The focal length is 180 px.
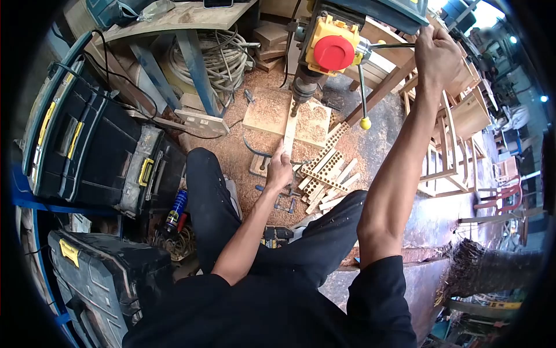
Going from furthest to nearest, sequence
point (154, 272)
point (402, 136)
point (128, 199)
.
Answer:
point (128, 199)
point (154, 272)
point (402, 136)

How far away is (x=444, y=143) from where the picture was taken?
0.733 m

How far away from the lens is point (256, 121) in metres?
0.505

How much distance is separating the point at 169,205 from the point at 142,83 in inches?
26.14

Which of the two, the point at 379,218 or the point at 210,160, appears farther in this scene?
the point at 210,160

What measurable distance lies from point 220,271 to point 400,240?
0.337 meters

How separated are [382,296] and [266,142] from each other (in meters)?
0.469

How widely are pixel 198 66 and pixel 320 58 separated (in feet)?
1.710

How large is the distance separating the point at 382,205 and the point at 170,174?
80.8 centimetres

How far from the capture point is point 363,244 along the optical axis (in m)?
0.261

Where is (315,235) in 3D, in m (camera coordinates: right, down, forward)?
(0.091, 0.194, 0.500)

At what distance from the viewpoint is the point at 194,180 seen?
438 millimetres

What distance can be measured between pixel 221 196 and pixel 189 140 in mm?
600

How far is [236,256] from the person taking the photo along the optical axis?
1.076 feet

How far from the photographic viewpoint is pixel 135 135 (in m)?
0.451

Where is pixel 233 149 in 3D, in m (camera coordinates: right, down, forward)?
(-0.274, -0.106, 0.923)

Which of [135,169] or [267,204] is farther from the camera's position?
[135,169]

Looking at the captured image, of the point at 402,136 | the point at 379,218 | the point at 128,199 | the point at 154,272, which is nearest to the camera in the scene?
the point at 402,136

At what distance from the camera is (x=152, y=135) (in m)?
0.497

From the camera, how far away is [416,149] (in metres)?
0.191

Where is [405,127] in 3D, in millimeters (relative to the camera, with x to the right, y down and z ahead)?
(173, -60, 207)

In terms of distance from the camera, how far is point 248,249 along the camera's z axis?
0.349 metres

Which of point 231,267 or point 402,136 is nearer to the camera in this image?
point 402,136
